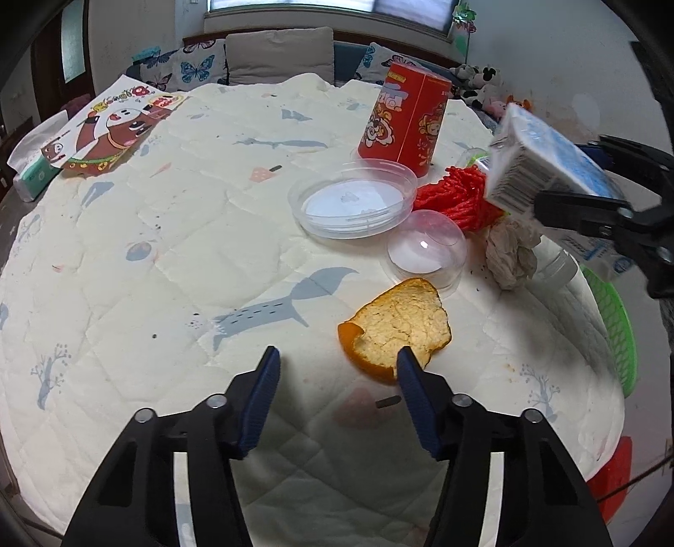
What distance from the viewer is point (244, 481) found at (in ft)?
0.318

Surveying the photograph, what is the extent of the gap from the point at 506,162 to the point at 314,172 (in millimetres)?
178

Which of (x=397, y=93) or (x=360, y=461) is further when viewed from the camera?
(x=397, y=93)

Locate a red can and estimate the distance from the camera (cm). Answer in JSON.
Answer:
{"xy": [404, 122], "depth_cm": 18.3}

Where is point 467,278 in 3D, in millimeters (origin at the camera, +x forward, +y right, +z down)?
(187, 104, -6)

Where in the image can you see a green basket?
[610, 324]

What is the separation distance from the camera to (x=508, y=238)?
16.3 centimetres

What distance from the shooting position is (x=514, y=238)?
6.35 inches

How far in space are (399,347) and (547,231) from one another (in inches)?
4.23

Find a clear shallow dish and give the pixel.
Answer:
(354, 202)

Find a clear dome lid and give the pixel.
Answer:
(426, 252)

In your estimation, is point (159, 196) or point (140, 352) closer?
point (140, 352)

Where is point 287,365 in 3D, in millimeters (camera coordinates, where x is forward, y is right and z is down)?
(134, -26, 43)

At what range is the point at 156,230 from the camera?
16.9cm

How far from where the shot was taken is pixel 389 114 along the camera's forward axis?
185 mm

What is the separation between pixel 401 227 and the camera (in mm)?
173

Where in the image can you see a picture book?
[110,134]

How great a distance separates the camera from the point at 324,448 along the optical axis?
0.113m

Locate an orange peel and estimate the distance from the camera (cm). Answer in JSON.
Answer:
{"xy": [400, 324], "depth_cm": 14.6}

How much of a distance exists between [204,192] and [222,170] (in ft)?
0.119

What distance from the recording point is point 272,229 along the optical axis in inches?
7.20

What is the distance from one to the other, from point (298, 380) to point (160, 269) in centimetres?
12.2

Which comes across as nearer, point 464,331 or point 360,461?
point 360,461
